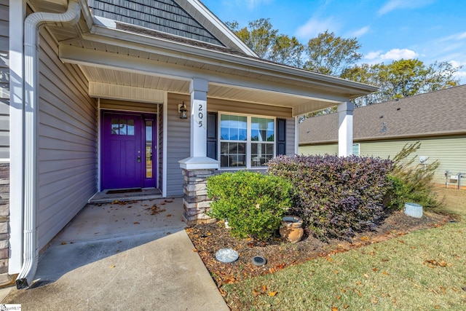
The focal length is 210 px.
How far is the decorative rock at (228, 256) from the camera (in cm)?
245.9
